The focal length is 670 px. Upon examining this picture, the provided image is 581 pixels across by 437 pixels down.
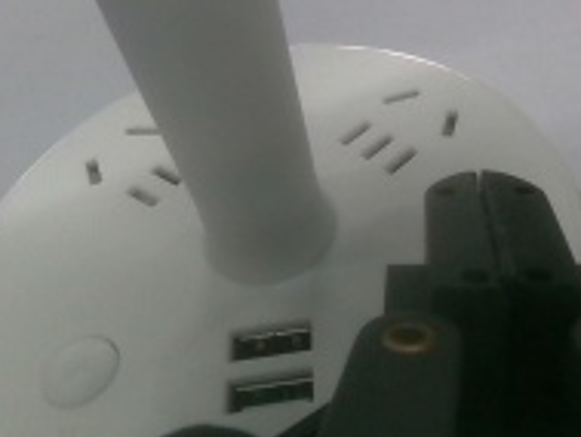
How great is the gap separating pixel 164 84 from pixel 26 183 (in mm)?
66

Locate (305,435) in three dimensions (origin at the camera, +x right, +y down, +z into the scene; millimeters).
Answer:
(2, 22, 69)

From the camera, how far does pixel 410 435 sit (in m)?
0.057

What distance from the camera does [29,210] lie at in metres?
0.139

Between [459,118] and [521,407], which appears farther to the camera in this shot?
[459,118]

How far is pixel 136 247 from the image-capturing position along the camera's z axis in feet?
0.418

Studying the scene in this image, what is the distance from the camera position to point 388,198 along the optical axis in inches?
4.83

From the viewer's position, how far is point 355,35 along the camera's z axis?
0.672ft

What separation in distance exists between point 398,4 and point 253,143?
0.440 feet

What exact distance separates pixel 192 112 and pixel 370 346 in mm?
42

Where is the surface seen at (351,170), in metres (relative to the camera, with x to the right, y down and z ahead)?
(0.012, -0.009, 0.129)

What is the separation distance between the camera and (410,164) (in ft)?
0.417

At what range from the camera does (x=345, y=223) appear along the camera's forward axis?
0.397 feet

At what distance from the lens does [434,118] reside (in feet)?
0.441

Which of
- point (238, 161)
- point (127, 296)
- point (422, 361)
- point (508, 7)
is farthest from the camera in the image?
point (508, 7)

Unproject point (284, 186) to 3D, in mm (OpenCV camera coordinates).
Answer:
(-1, -5, 106)

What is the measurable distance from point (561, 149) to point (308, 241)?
82 mm

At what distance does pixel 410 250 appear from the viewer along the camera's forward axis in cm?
10.9

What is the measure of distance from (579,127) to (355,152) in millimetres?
71

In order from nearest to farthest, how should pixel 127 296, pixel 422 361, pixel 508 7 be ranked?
pixel 422 361 < pixel 127 296 < pixel 508 7

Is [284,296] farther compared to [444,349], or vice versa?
[284,296]

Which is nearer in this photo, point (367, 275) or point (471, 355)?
point (471, 355)
